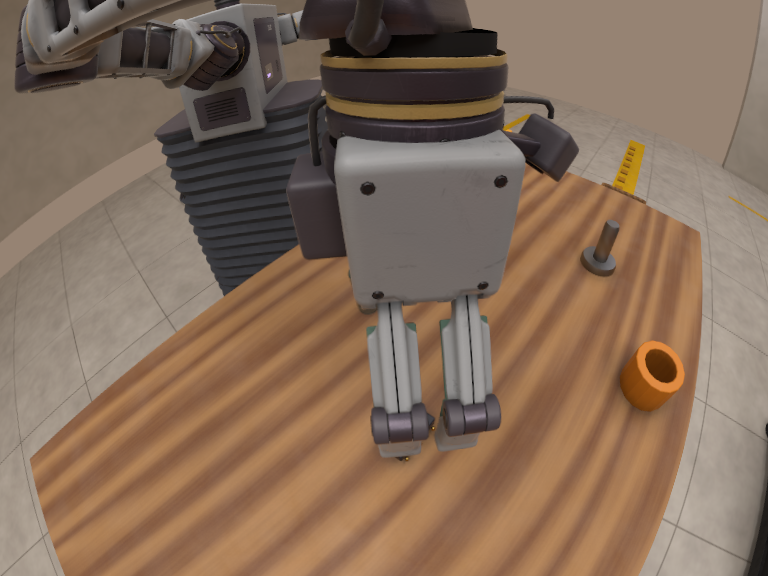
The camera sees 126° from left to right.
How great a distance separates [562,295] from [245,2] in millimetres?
6487

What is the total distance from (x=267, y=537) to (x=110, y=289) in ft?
7.58

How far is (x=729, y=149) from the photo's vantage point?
8.889 feet

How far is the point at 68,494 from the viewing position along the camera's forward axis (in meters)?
0.24

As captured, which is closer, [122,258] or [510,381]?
[510,381]

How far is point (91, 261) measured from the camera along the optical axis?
2.06 meters

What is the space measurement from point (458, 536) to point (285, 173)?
31.56 inches

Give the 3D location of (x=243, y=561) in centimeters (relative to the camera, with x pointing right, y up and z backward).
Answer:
(-12.5, -24.3, -22.6)

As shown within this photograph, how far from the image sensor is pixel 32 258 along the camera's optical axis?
7.429 ft

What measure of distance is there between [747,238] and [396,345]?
3631 mm

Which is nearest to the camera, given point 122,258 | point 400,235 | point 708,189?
point 400,235

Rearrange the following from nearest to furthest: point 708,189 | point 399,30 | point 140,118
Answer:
point 399,30 < point 708,189 < point 140,118

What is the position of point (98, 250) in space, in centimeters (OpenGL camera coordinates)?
(-231.6, 30.4, -216.3)

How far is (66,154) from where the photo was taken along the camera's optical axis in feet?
10.56

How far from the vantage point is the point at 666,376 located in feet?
0.98

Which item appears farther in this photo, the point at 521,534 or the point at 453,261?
the point at 521,534

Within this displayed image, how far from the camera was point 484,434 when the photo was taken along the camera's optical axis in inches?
12.17

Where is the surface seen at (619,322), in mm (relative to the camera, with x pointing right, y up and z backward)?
(311, -46, -388)

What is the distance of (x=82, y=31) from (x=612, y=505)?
52.6 centimetres

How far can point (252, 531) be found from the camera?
0.25 m

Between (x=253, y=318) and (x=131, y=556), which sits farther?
(x=253, y=318)

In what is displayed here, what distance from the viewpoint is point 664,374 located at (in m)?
0.30

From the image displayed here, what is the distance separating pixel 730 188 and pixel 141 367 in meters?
4.97
